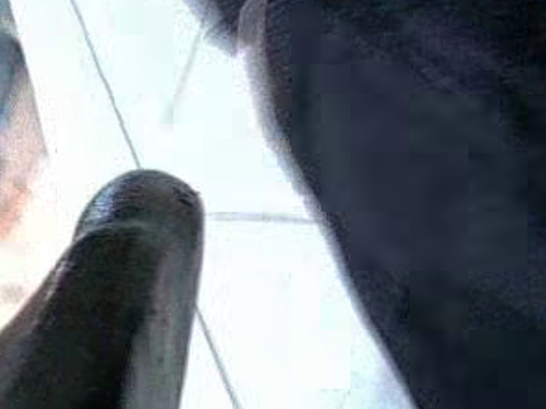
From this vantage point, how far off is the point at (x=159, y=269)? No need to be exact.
Somewhere near 8 cm.
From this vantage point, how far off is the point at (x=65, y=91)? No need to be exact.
Somewhere near 28 cm.
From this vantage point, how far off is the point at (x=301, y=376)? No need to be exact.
Somewhere near 15 cm.
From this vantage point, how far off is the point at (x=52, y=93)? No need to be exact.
Somewhere near 29 cm.
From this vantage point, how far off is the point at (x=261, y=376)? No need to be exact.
Somewhere near 16 cm.
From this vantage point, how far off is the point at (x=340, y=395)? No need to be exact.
Somewhere near 14 cm.
